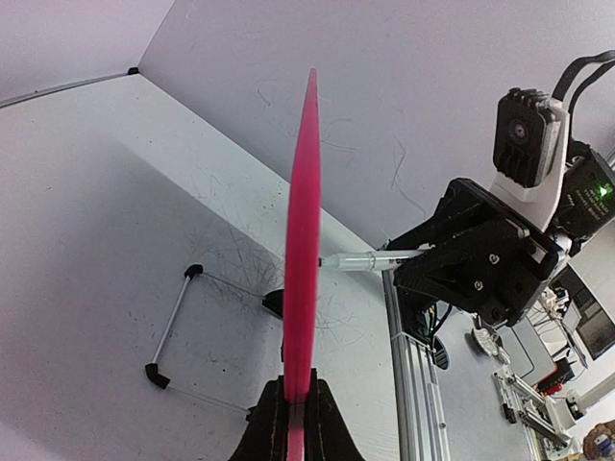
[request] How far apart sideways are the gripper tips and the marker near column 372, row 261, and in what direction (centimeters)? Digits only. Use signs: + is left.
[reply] -3.6
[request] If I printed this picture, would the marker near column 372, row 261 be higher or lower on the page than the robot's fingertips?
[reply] higher
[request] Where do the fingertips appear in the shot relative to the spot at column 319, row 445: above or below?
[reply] above
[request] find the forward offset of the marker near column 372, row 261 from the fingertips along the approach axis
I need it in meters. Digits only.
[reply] 0.073
